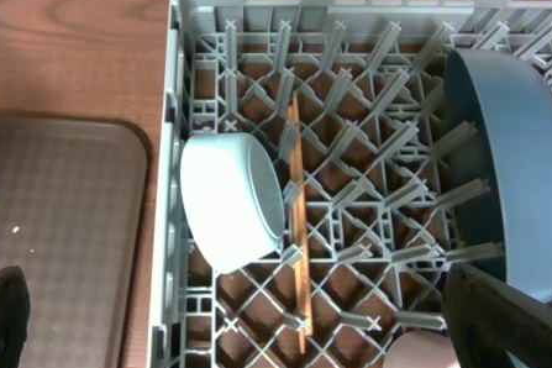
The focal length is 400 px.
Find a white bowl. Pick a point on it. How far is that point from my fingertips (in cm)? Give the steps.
Where the fingertips would meet: pixel (238, 299), depth: about 9.5 cm
White bowl: pixel (231, 190), depth: about 29.5 cm
Forward = object depth - fingertip depth = 29.5 - 9.5 = 20.0 cm
Right of the fingertips: about -0.6 cm
Down from the fingertips: about -0.6 cm
Distance = sqrt(forward^2 + right^2 + down^2) = sqrt(20.0^2 + (-0.6)^2 + (-0.6)^2) = 20.0 cm
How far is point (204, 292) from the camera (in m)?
0.373
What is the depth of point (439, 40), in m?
0.441
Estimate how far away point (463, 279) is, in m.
0.087
